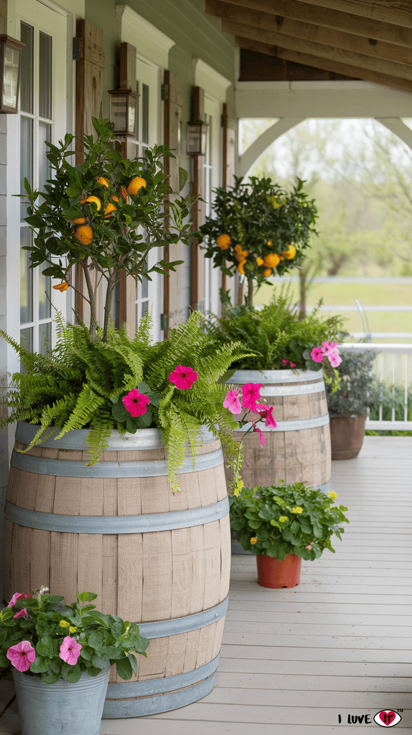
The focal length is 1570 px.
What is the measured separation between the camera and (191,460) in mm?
4484

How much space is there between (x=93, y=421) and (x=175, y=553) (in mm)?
433

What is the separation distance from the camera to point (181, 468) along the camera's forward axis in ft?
14.5

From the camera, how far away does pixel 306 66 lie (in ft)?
47.2

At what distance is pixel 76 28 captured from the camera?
6.66 meters

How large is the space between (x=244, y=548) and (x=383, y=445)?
679 centimetres

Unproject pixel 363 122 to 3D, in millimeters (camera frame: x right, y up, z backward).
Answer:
(3463, 5382, -34469)

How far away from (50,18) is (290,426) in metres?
2.15

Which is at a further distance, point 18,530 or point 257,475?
point 257,475

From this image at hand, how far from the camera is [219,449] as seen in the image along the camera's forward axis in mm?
4805

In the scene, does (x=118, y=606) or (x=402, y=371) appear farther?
(x=402, y=371)

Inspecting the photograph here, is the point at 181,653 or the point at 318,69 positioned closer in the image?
the point at 181,653

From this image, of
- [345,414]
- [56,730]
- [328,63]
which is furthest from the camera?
[328,63]

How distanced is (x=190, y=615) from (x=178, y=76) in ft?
20.3

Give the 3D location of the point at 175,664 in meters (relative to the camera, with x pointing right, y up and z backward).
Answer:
(-0.09, -0.86, -4.52)

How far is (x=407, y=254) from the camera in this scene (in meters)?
39.2

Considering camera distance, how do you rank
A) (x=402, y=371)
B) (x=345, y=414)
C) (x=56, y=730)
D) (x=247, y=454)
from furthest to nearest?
(x=402, y=371) → (x=345, y=414) → (x=247, y=454) → (x=56, y=730)

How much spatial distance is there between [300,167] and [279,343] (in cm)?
2886

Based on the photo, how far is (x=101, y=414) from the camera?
4.36 meters

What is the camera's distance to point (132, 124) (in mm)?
7496

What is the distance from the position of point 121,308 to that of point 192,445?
146 inches

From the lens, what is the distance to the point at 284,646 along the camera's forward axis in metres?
5.56

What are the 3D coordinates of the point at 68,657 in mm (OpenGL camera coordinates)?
(-345, -729, -3937)
